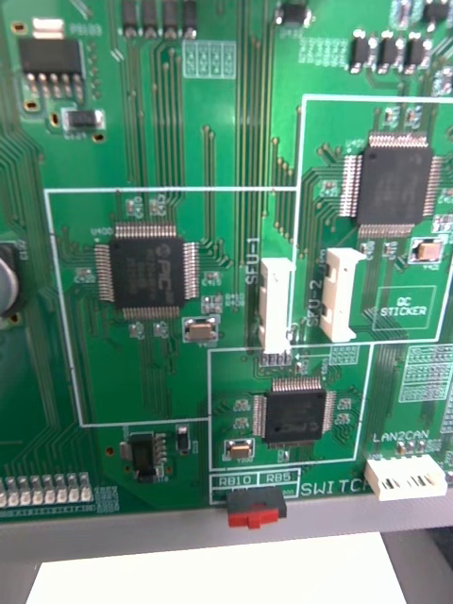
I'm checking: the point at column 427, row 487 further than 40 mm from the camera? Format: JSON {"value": true}
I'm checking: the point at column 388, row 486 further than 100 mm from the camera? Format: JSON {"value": false}
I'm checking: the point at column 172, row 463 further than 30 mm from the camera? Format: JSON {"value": true}
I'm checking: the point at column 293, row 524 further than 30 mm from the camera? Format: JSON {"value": true}
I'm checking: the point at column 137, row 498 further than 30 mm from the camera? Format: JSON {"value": true}
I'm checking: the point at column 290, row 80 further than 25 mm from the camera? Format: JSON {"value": true}
